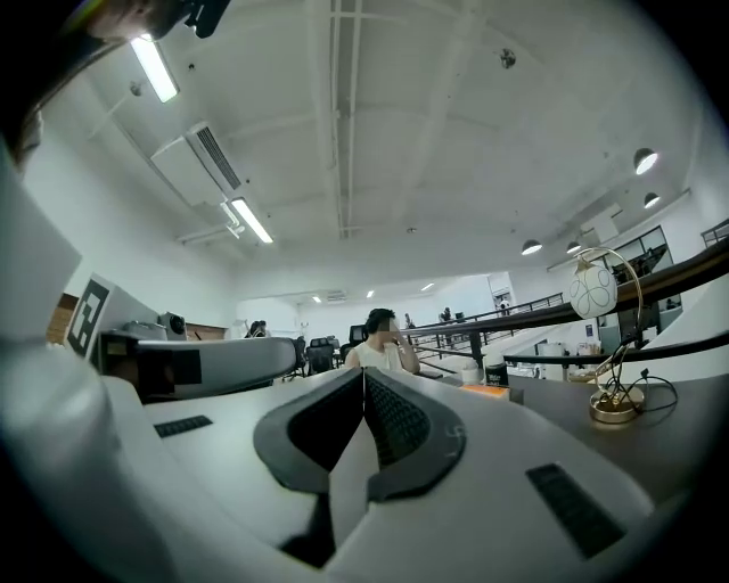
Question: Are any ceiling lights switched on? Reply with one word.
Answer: Yes

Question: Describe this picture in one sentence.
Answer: A wide fisheye view from a gripper shows a bright, white-walled office with a person in a light sleeveless top sitting in the middle, a railing behind them and a lamp on a dark surface to the right.

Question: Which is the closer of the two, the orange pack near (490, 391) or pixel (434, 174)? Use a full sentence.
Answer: Measured from the camera, the closer of the orange pack near (490, 391) and pixel (434, 174) is the orange pack near (490, 391).

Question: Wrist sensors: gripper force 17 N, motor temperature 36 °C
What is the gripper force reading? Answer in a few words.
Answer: 17 N

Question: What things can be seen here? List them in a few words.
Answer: Gripper jaws, seated person, office chairs, railing, table lamp, cable, ceiling lights

